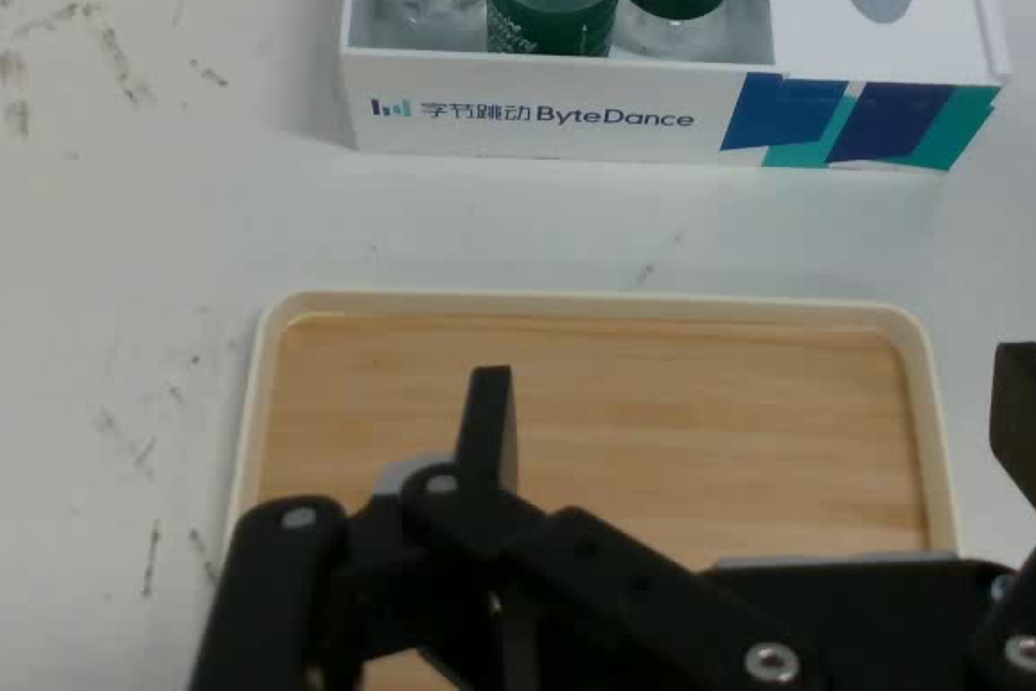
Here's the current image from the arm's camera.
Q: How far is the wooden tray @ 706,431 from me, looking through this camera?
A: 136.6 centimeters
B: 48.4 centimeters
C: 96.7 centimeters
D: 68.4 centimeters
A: B: 48.4 centimeters
